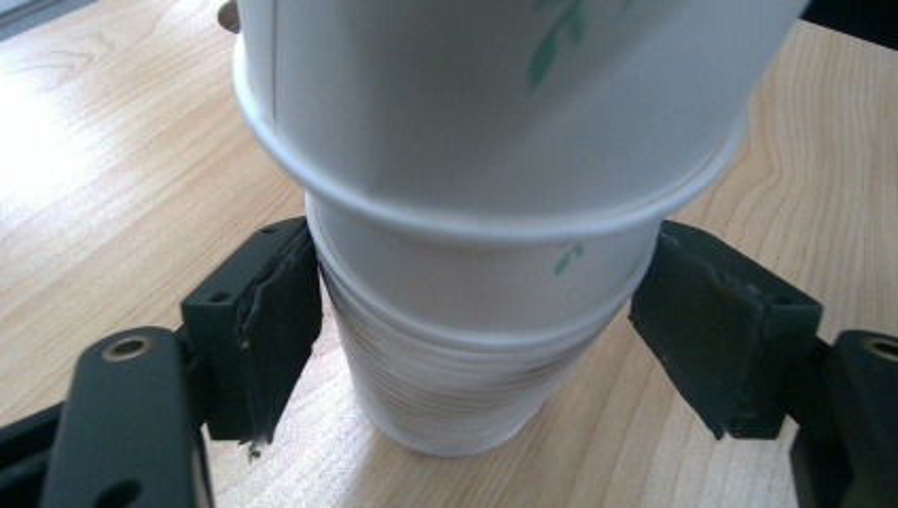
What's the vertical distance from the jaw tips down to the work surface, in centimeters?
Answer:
7 centimeters
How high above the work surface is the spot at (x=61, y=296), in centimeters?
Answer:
0 centimeters
